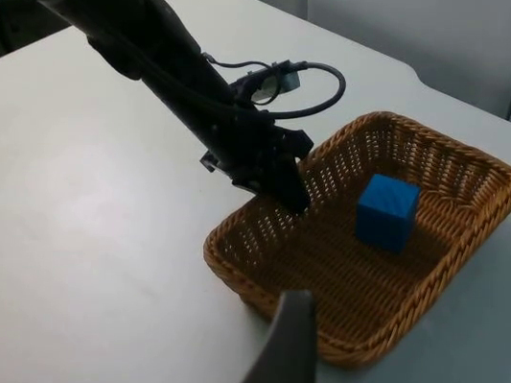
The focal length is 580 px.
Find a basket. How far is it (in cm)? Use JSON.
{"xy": [373, 293], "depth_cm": 56.6}
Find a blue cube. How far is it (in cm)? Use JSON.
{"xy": [388, 202], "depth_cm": 57.8}
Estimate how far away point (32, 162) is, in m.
0.728
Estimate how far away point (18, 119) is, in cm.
79.2
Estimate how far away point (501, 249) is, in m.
0.613
